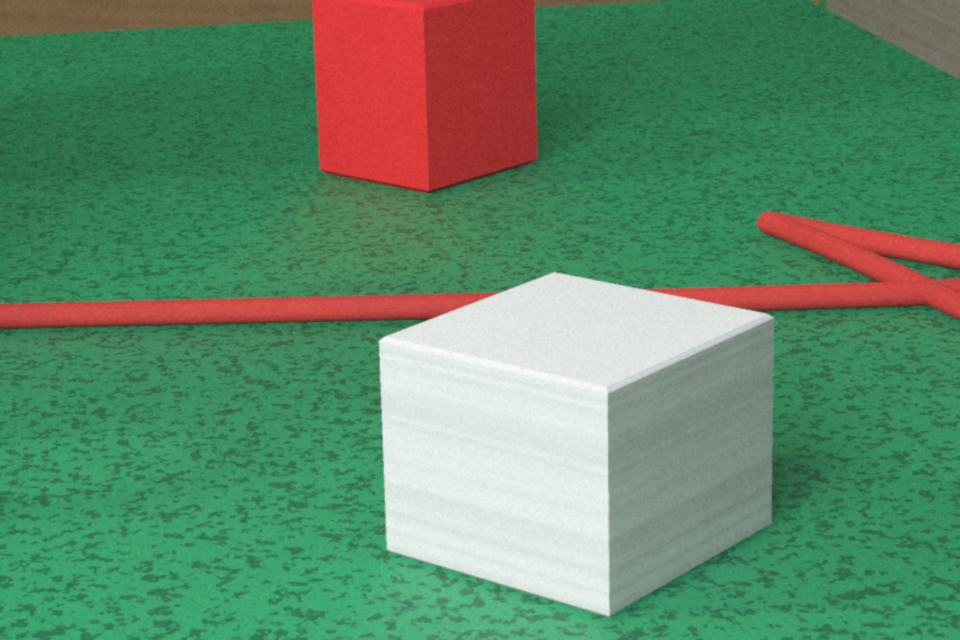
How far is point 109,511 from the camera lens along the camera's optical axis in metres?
0.39

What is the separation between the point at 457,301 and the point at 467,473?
5.12 inches

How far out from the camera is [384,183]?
0.59 metres

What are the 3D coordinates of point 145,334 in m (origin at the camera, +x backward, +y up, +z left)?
(-0.477, -0.003, 0.067)

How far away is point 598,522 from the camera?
0.34 meters

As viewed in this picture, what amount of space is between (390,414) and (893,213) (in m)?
0.23

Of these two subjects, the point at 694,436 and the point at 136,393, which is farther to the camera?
the point at 136,393

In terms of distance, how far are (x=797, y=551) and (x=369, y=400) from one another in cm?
10.1

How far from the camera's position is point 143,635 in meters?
0.34

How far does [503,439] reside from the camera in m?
0.35

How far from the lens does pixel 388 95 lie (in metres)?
0.58

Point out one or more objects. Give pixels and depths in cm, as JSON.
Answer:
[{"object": "block", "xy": [578, 438], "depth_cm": 33.7}]

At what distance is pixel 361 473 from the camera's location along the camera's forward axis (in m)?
0.40

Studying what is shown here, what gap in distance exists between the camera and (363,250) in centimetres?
53.3

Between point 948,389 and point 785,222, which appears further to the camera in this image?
point 785,222

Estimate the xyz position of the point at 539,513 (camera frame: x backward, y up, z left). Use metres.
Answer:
(-0.345, -0.028, -0.009)

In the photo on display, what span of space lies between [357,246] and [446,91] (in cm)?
5.9

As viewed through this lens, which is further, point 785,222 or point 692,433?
point 785,222
